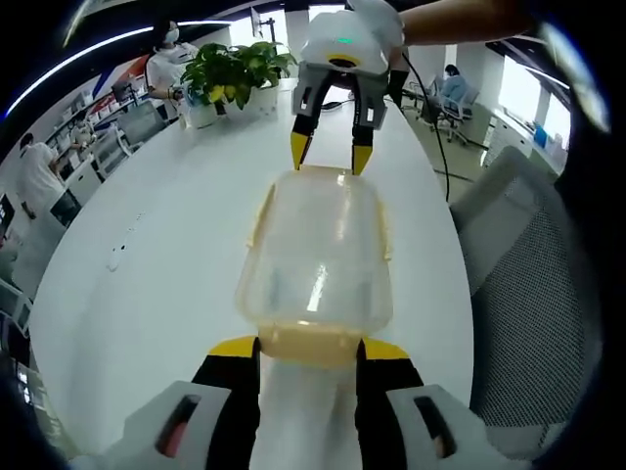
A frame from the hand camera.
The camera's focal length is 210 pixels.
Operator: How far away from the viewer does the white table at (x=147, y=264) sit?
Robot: 26.5 cm.
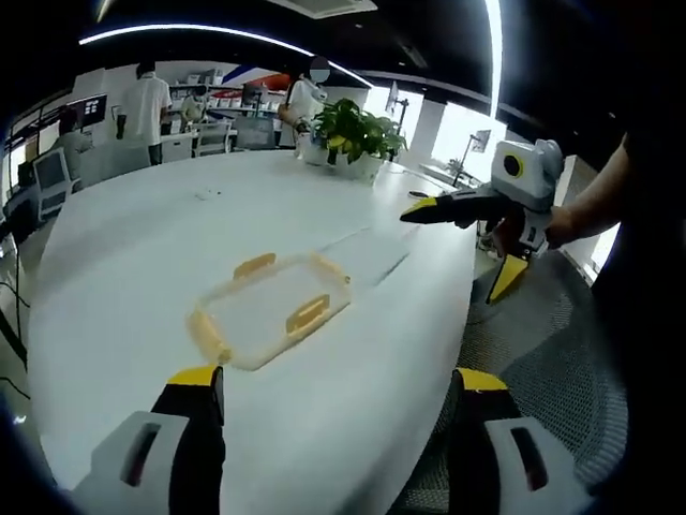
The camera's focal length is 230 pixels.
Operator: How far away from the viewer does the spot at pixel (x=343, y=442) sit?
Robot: 14.1 cm.
